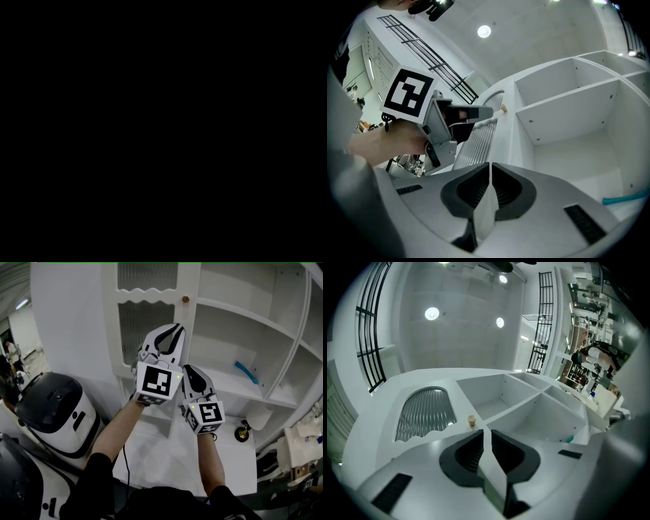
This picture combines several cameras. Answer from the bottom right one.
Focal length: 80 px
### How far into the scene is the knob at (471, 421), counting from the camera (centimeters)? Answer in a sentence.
Measured from the camera, the knob at (471, 421) is 16.4 centimeters away.

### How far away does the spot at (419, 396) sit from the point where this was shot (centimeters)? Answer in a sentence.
The depth of the spot at (419, 396) is 25.2 centimeters.

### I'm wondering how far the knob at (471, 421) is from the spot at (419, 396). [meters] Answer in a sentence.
The vector from the spot at (419, 396) to the knob at (471, 421) has a length of 0.265 meters.

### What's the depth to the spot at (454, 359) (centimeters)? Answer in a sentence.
Seen from the camera, the spot at (454, 359) lies at a depth of 390.8 centimeters.

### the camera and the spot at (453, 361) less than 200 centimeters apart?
Nope

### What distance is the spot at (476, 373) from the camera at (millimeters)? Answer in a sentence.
From the viewpoint of this photo, the spot at (476, 373) is 1380 millimeters away.

